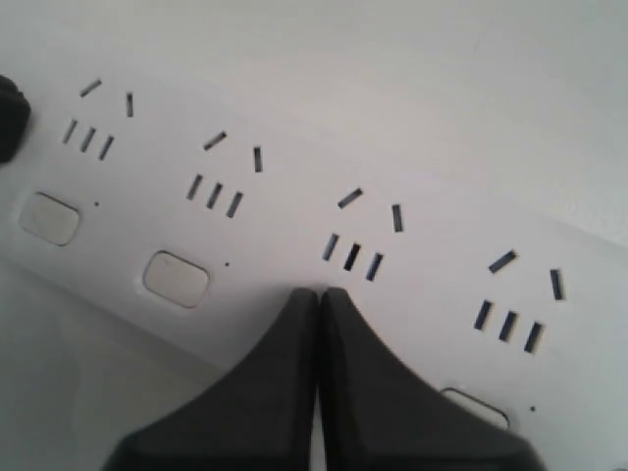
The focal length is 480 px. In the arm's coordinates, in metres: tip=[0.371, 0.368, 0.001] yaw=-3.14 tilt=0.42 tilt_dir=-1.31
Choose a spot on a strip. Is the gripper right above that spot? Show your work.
Strip: pixel (331, 247)
Spot straight below the gripper: (320, 347)
Gap right in the image ≈ 0.002 m
Gap up in the image ≈ 0.025 m
Image right, in the arm's axes = (cos(yaw), sin(yaw)) = (cos(-3.14), sin(-3.14)) = (-1.000, -0.002)
Image up, in the arm's axes = (-sin(yaw), cos(yaw)) = (0.002, -1.000)
Move = gap right × image right + gap up × image up = 0.002 × (-1.000, -0.002) + 0.025 × (0.002, -1.000) = (-0.002, -0.025) m
Goal = tip + move = (0.371, 0.368) + (-0.002, -0.025) = (0.369, 0.343) m
Length of the move = √((-0.002)² + (-0.025)²) = 0.025 m
Lined up (within 0.02 m)? 0.025 ≥ 0.02, so no
